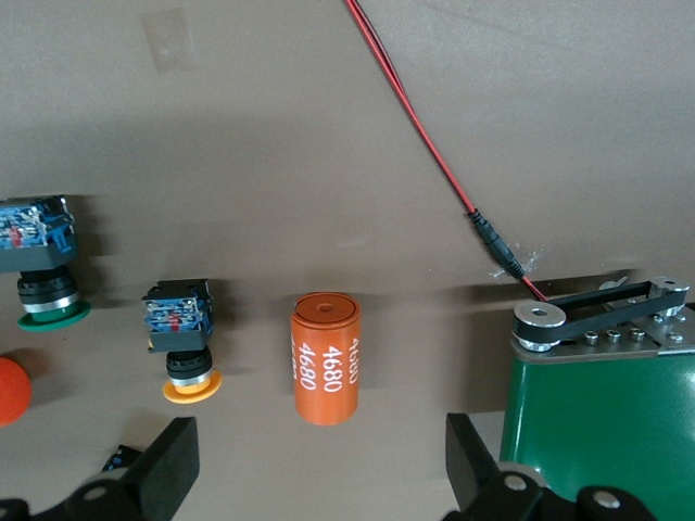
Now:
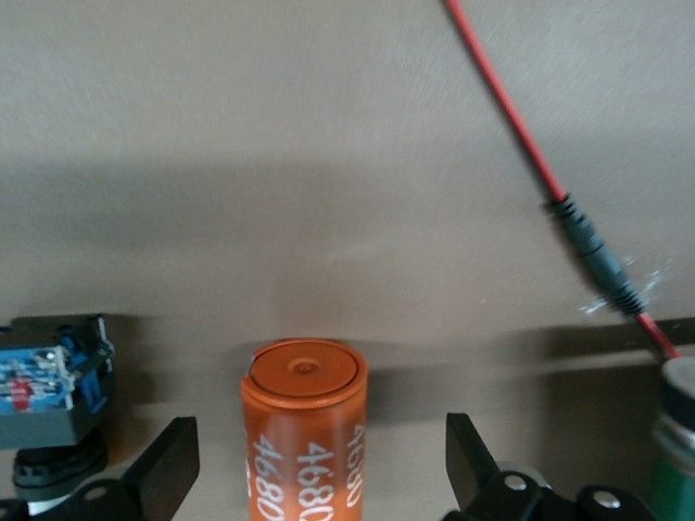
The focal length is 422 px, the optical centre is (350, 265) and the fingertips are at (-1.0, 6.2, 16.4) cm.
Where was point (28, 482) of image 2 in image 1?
[178, 369]
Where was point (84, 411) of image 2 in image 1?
[204, 333]
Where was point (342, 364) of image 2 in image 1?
[346, 306]
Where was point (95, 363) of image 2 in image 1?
[206, 306]
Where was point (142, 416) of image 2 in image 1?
[228, 338]
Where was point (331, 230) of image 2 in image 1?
[339, 230]
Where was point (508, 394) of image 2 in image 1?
[447, 325]
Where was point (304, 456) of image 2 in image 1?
[327, 353]
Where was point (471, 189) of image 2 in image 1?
[420, 206]
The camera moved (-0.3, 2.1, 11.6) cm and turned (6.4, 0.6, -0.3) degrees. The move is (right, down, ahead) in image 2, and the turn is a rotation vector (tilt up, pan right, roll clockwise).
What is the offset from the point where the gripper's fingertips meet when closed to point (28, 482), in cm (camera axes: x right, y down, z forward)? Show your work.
Match in image 1: (178, 369)
Lens distortion: small
With the camera's turn undone = (178, 369) rotated by (-6.4, -0.6, 0.3) degrees = (166, 420)
Shift in x = 166 - 28 = 138 px
Pixels from centre = 166 - 350 = -184 px
Depth = (focal length * move right - pixels from centre * move ahead) / shift = (422 * (-0.3) - (-184) * 11.6) / 138 = (-126.6 - (-2134.4)) / 138 = 2007.8 / 138 = 14.5 cm
Right of the camera = (x - centre x) * depth / focal length = (28 - 350) * 14.5 / 422 = -11.1 cm
Down from the camera = (y - centre y) * depth / focal length = (482 - 265) * 14.5 / 422 = 7.5 cm
From the fingertips = (right, down, depth) - fingertips = (-11.1, 7.5, 14.5) - (-1.0, 6.2, 16.4) = (-10.1, 1.3, -1.9) cm
Would closing now pinch that exact spot? no
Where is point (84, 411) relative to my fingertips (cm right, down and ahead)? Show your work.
Match in image 1: (204, 333)
Lens distortion: small
With the camera's turn undone = (204, 333) rotated by (-6.4, -0.6, 0.3) degrees = (195, 382)
Shift in x = 195 - 84 = 111 px
Pixels from centre = 195 - 350 = -155 px
Depth = (focal length * move right - pixels from centre * move ahead) / shift = (422 * (-0.3) - (-155) * 11.6) / 111 = (-126.6 - (-1798)) / 111 = 1671.4 / 111 = 15.1 cm
Right of the camera ~ -9.7 cm
Down from the camera ~ 5.3 cm
From the fingertips = (right, down, depth) - fingertips = (-9.7, 5.3, 15.1) - (-1.0, 6.2, 16.4) = (-8.7, -0.9, -1.3) cm
Would closing now pinch that exact spot? no
